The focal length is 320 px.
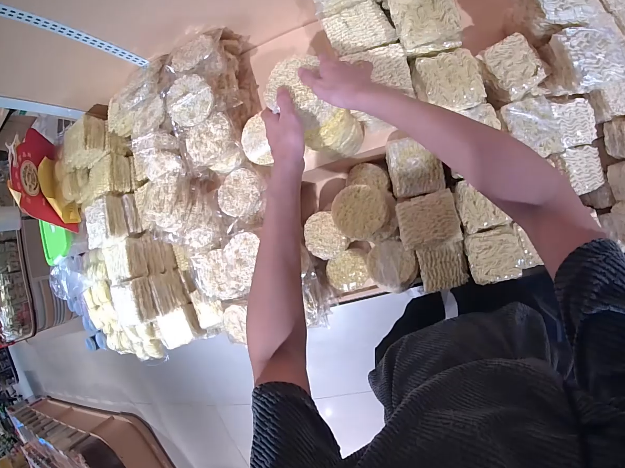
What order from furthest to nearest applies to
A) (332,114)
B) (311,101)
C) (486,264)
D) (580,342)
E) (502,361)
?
(486,264) → (332,114) → (311,101) → (502,361) → (580,342)

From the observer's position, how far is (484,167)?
0.299 metres

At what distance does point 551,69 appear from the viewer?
0.427 m

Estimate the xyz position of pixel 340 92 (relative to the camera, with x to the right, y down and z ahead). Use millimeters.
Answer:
(34, -196, 416)

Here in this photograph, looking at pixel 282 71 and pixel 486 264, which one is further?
pixel 486 264

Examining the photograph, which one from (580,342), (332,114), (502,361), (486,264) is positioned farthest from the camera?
(486,264)

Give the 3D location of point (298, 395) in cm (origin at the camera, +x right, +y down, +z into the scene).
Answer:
(-2.1, 18.1, 33.3)

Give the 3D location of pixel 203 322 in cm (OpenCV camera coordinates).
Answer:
(-32.8, 25.4, 88.9)

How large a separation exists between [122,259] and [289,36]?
0.743 metres

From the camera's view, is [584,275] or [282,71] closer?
[584,275]

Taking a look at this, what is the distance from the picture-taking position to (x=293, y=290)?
0.428 meters

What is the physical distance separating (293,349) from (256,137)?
434 millimetres

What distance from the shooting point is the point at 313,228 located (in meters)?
0.797

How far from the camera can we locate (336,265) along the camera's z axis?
2.836ft

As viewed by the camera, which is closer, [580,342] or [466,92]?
[580,342]

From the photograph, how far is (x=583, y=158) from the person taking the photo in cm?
52.9

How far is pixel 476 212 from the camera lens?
61.6 centimetres

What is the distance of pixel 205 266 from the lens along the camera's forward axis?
774 millimetres

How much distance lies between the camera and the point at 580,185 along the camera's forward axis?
21.16 inches

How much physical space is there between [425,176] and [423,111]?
0.997 ft

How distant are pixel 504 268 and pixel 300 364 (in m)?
0.470

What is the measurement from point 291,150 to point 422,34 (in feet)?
0.982

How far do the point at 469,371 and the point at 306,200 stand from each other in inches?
26.76
